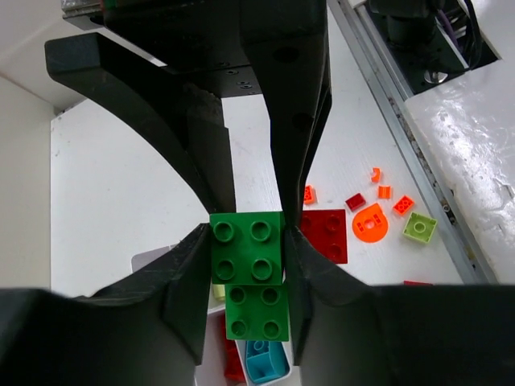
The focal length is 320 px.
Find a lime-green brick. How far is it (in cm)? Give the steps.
Pixel: (421, 227)
Edge pixels: (415, 240), (424, 216)
Size in pixels = √((424 − 415)² + (240 − 216)²) = 26 px
Real size ≈ 3.3 cm
Distance = focal length × real size ÷ size in pixels = 320 × 3.3 ÷ 26 = 40.6 cm
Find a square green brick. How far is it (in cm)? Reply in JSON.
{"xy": [256, 309], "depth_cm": 15.1}
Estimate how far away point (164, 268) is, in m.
0.092
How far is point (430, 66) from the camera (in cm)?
45.3
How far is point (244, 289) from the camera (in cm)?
14.9
